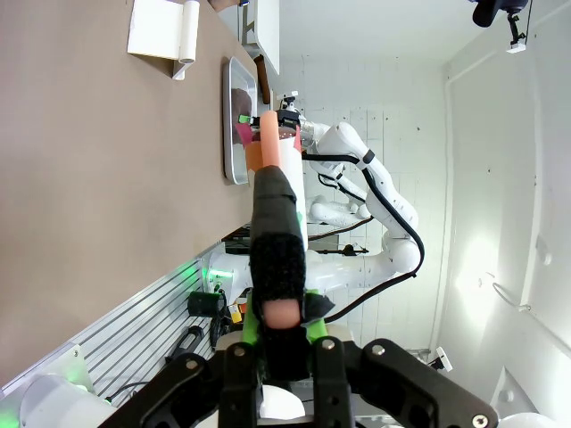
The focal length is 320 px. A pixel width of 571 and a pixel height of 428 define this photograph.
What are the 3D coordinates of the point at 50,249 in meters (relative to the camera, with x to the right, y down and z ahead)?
(-0.250, 0.020, 0.269)

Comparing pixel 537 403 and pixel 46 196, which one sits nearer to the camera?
pixel 46 196

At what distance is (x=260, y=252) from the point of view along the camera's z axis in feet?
0.342

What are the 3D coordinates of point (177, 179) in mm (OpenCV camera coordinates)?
(-212, -94, 571)

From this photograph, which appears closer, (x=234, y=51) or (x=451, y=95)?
(x=234, y=51)

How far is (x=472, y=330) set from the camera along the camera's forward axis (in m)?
2.942

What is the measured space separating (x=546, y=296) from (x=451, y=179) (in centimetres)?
209.9

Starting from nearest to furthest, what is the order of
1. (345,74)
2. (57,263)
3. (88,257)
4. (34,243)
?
(34,243)
(57,263)
(88,257)
(345,74)

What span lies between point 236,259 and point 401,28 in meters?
2.885

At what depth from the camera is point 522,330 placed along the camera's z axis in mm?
2033

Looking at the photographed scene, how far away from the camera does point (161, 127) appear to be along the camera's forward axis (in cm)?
49.5

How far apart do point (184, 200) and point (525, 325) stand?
8.566ft

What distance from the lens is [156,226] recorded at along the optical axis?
50.0 centimetres

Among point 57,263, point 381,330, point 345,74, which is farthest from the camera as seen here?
point 381,330

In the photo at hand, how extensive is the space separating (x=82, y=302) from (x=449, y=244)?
4.090m

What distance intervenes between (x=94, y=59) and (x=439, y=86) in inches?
159.90

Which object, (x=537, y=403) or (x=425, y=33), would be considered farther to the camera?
(x=425, y=33)

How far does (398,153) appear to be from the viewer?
3.741 m

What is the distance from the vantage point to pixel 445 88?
3.423 meters

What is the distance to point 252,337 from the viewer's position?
0.377 ft

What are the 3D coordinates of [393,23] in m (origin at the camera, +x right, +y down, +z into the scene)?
(0.978, -1.998, 2.568)

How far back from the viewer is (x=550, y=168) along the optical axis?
1712 mm

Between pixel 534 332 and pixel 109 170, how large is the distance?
2.696 metres
